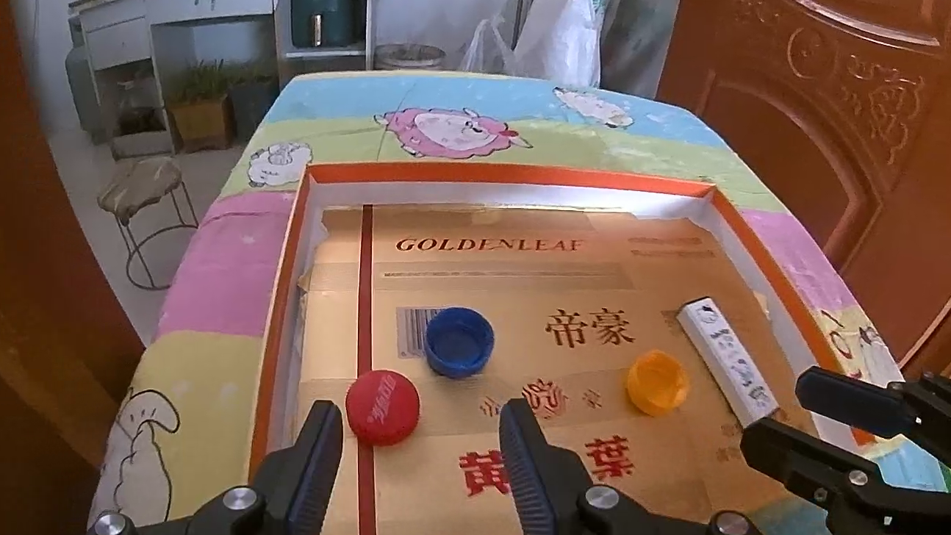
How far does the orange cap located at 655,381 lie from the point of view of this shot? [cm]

19 centimetres

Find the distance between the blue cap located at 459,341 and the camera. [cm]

20 centimetres

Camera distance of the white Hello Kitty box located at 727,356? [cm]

20 centimetres

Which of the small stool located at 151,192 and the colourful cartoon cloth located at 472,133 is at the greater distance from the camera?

the small stool

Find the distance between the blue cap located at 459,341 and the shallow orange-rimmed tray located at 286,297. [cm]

8 centimetres

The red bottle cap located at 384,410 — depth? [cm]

17 centimetres

